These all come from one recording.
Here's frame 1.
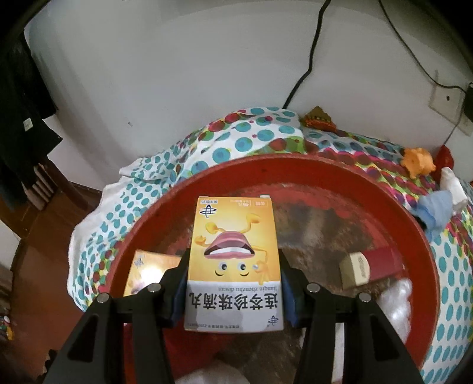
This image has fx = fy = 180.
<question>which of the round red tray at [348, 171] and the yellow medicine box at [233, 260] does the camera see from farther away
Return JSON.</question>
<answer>{"estimate": "round red tray"}</answer>
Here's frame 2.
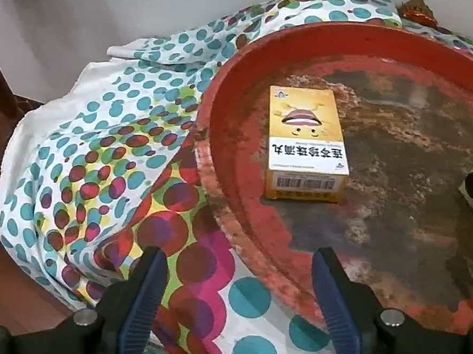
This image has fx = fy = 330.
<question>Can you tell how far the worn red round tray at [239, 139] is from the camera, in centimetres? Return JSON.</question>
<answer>{"estimate_cm": 25.5}</answer>
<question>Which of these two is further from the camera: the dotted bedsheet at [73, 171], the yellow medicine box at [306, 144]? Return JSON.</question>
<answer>{"estimate": "dotted bedsheet"}</answer>
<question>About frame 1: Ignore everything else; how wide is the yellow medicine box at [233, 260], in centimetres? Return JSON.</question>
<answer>{"estimate_cm": 4.9}</answer>
